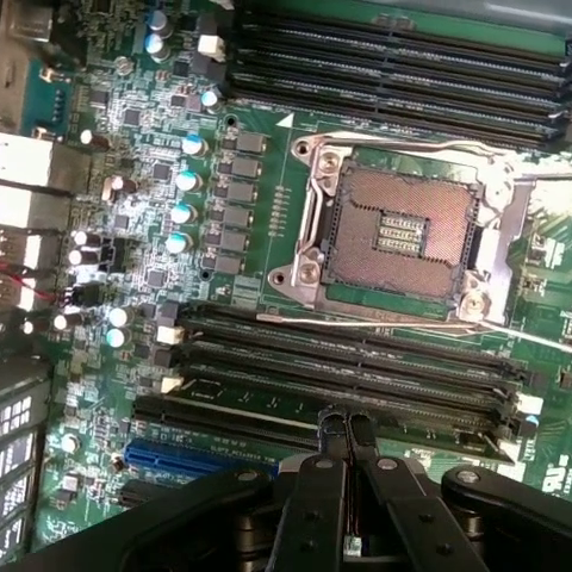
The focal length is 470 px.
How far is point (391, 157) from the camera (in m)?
0.20
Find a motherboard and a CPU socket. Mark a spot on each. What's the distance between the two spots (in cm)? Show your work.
Motherboard: at (321, 219), depth: about 19.8 cm
CPU socket: at (422, 237), depth: about 19.6 cm
Gap in the image plane: about 4.3 cm
Depth gap = 19.8 - 19.6 = 0.2 cm
Distance = sqrt(gap in the image plane^2 + depth gap^2) = sqrt(4.3^2 + 0.2^2) = 4.3 cm
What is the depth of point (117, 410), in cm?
21.3
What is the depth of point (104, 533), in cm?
7.9
